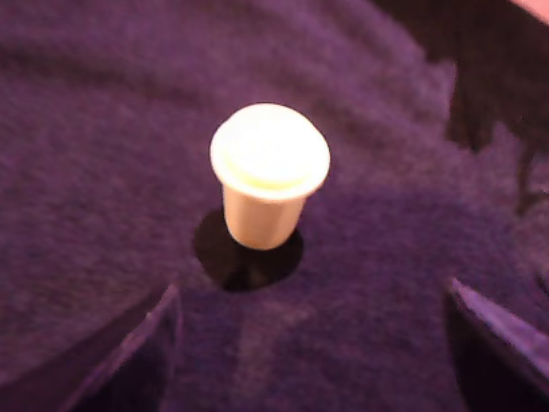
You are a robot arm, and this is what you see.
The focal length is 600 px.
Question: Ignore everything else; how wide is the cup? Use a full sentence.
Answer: To grasp the cup, the gripper must open about 0.034 metres.

